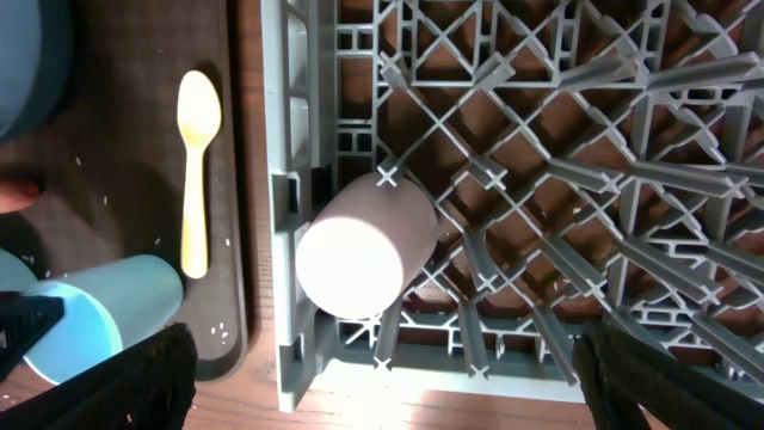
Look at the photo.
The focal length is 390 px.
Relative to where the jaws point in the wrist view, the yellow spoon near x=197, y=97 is 3cm up.
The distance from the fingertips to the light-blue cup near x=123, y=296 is 24cm.
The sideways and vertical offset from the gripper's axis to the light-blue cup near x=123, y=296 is 17cm left and 9cm down.
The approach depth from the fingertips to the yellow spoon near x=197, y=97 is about 21cm.
